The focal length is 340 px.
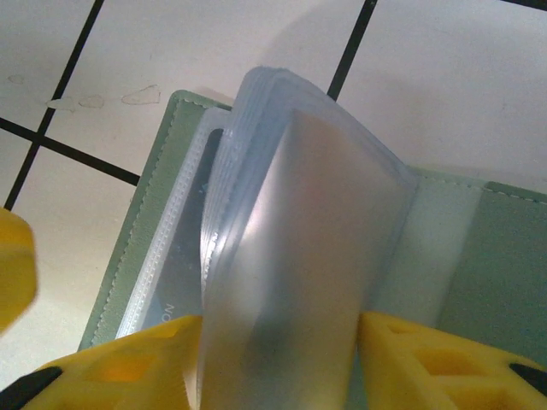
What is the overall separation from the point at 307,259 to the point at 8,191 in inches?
4.65

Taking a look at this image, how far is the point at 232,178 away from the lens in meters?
0.103

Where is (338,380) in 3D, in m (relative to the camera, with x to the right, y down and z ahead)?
(0.019, 0.050, 0.098)

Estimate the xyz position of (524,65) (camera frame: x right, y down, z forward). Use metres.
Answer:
(0.077, -0.044, 0.103)

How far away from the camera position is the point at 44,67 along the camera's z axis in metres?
0.132

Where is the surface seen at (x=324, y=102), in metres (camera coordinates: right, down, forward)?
(0.016, -0.034, 0.109)

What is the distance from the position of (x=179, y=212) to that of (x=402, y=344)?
77 millimetres

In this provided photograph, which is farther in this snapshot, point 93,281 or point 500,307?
point 93,281

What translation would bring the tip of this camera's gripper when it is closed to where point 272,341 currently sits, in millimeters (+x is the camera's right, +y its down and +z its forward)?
(-2, 3, 2)

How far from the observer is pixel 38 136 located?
0.129 metres

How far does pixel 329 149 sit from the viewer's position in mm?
101

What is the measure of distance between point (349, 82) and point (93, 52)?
0.320 feet

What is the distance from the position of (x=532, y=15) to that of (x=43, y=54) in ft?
0.570

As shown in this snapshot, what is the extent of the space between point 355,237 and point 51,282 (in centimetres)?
10.9

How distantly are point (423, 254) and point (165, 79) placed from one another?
0.350ft

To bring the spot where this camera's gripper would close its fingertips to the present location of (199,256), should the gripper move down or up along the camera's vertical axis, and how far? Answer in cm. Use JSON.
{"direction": "up", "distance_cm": 1.9}

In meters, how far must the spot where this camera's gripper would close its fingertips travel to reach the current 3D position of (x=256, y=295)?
0.012

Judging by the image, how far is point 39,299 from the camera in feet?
0.399

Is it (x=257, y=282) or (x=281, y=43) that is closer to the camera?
(x=257, y=282)

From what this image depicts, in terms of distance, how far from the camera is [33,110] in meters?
0.130

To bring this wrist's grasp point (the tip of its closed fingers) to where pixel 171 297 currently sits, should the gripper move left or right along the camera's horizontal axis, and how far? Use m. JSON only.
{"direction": "left", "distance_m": 0.035}

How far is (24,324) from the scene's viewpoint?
121 mm

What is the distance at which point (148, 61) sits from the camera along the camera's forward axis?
0.124 meters

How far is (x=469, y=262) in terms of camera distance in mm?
99
